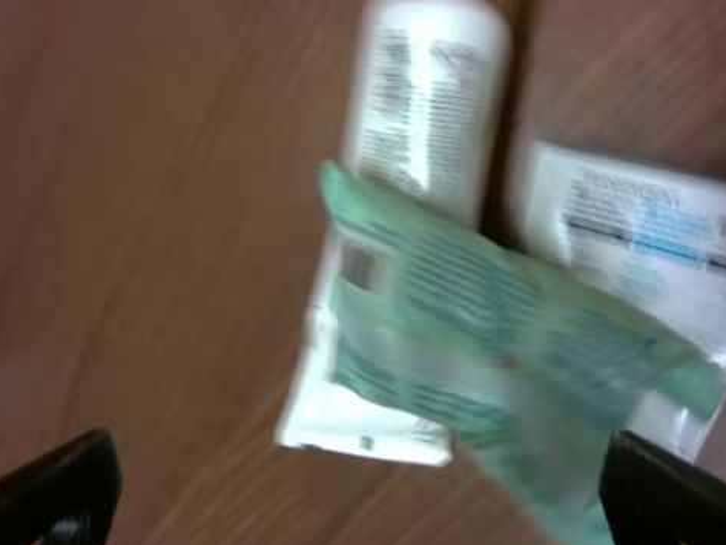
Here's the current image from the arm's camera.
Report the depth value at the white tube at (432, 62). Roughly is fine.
162 mm.

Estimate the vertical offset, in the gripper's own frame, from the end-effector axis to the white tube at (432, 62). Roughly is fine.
67 mm up.

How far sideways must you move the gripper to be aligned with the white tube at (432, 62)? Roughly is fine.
24 mm right.

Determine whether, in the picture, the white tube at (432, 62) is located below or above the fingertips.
Above.

